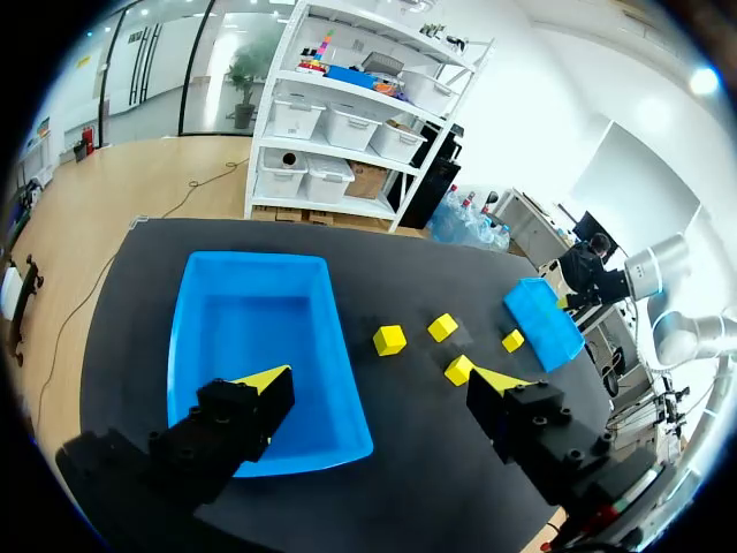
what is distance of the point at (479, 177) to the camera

It's about 2.409 m away.

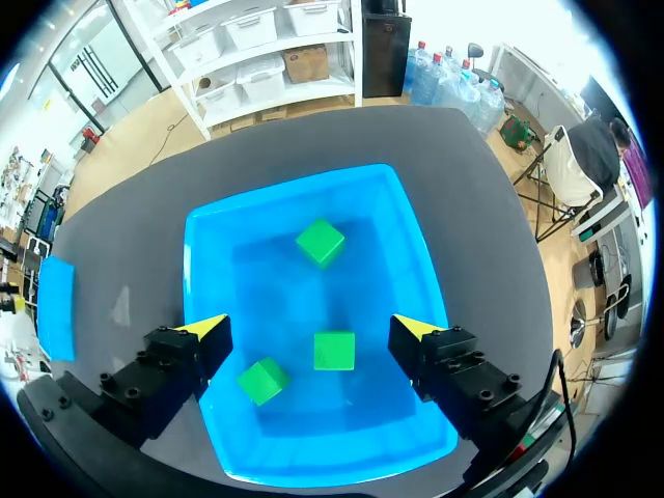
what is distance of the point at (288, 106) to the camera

It's about 1.347 m away.

